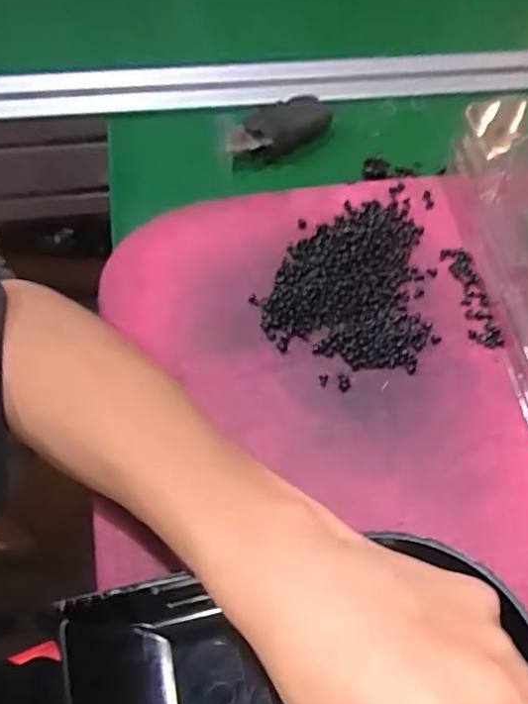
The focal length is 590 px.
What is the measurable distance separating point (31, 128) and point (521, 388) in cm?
37.7

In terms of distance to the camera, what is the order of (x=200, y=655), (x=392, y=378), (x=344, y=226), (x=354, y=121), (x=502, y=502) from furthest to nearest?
(x=354, y=121) → (x=344, y=226) → (x=392, y=378) → (x=502, y=502) → (x=200, y=655)

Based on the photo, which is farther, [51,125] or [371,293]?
[51,125]

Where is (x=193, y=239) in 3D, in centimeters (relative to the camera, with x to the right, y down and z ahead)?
(-3.7, -6.1, 39.4)

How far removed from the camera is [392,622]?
0.174m

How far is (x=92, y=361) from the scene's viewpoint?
285mm

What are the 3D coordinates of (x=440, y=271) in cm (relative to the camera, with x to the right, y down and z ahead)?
(10.9, -4.6, 36.5)

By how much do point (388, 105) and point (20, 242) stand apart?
312 mm

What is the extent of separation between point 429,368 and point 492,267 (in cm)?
7.9

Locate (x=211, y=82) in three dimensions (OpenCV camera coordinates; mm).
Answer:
(-29, -181, 492)

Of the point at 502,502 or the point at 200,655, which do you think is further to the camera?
the point at 502,502

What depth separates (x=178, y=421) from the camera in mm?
257

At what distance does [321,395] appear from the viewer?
0.322 meters

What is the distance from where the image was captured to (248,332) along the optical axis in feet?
1.136

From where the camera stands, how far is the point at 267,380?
32.9cm

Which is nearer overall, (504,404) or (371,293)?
(504,404)

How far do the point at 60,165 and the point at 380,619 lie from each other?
0.433 meters

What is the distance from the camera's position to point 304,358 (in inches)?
13.23

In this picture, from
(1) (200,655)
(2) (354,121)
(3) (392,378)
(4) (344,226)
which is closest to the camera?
(1) (200,655)

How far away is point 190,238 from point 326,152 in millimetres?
115

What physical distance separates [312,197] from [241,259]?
0.209 ft

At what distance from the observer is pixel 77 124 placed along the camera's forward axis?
48.0 centimetres

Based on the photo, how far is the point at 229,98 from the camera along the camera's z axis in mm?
475
